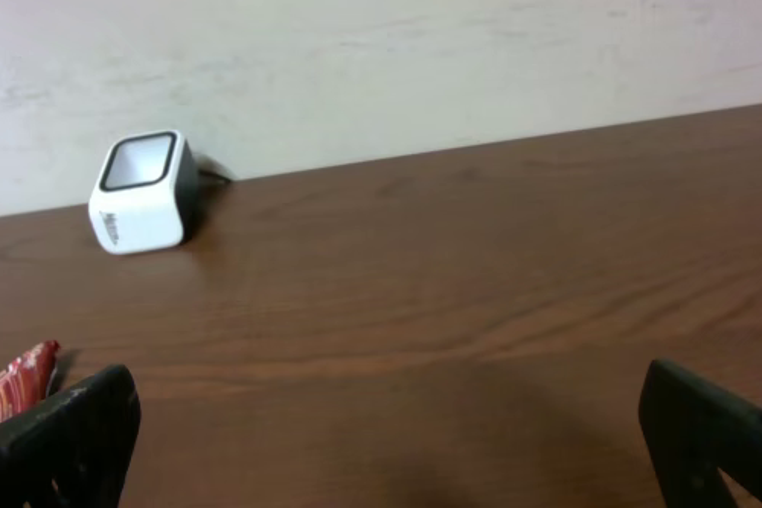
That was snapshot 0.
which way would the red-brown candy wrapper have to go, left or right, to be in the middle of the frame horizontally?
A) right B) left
A
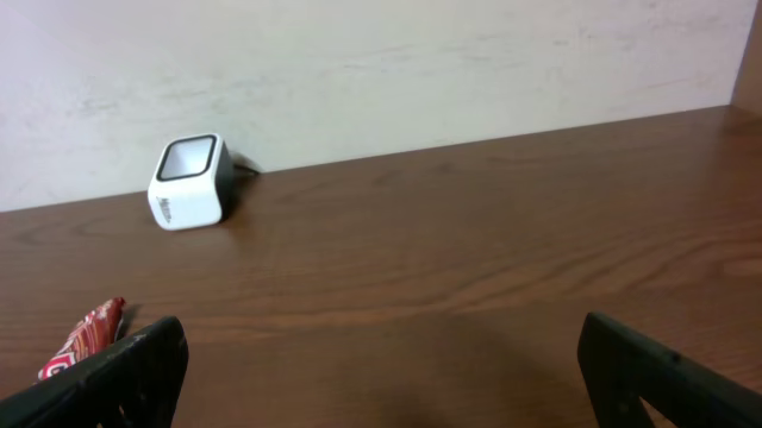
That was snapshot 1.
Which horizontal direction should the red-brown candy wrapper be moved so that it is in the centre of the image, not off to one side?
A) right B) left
A
